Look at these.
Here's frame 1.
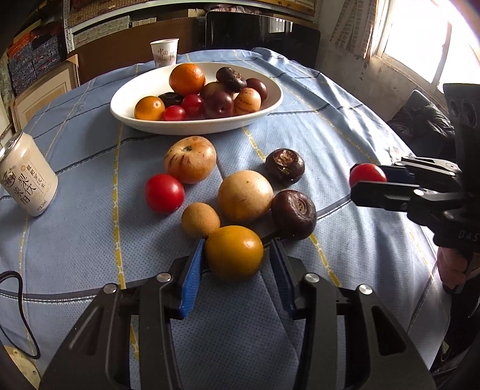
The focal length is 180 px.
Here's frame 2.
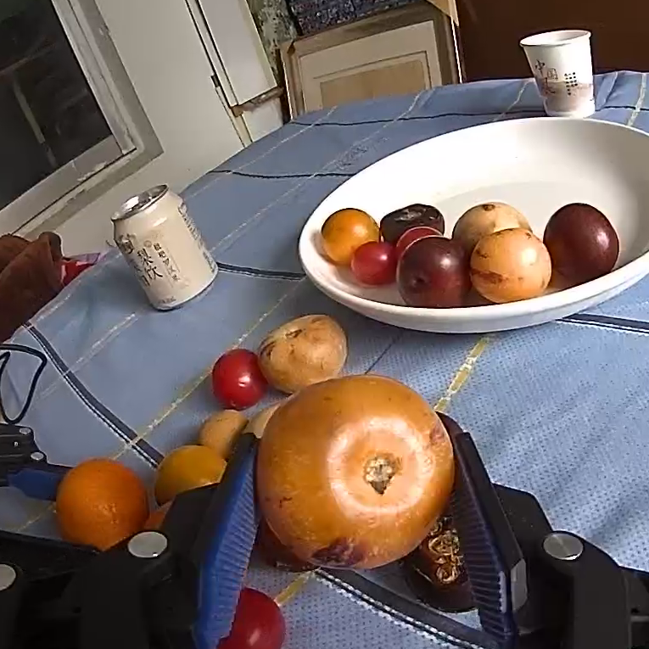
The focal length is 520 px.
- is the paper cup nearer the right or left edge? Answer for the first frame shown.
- Left
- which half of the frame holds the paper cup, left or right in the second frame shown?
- Right
